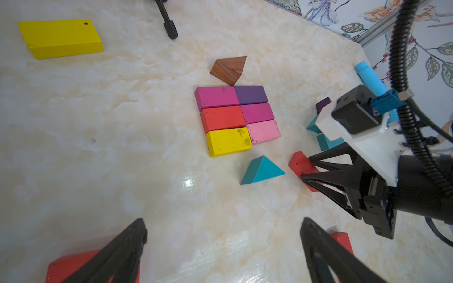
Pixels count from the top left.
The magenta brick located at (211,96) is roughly three centimetres across.
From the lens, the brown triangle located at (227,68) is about twenty-three centimetres away.
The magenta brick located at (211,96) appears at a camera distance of twenty-two centimetres.
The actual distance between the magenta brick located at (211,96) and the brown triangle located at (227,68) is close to five centimetres.
